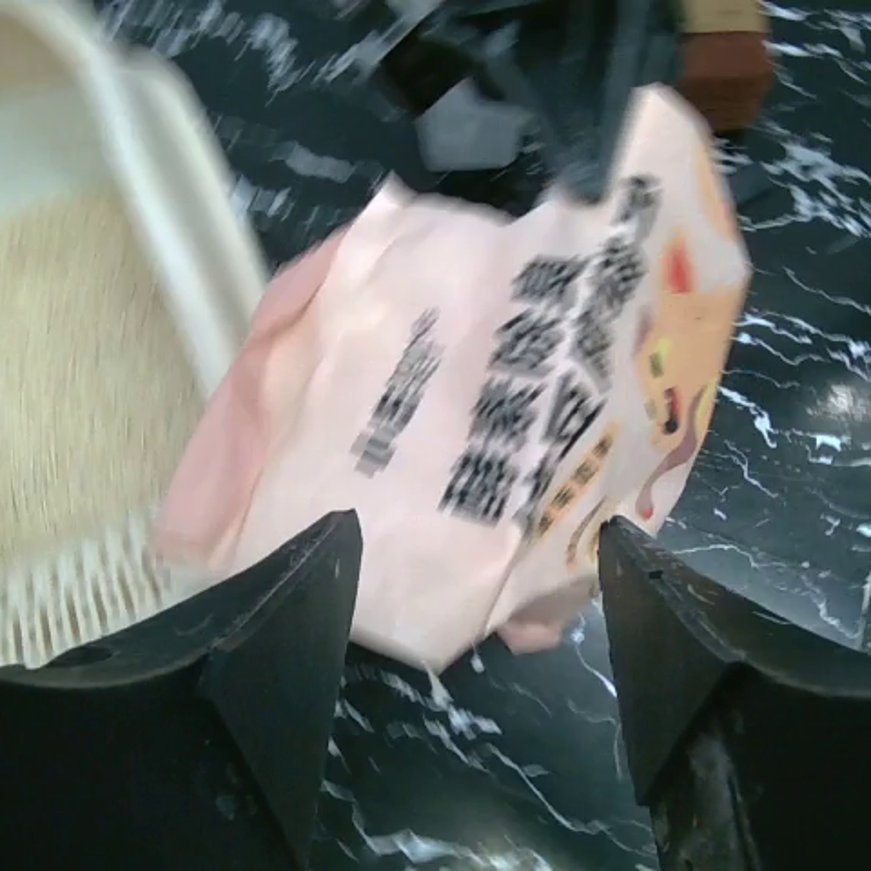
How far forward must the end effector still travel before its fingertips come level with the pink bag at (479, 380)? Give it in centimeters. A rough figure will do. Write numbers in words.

ten centimetres

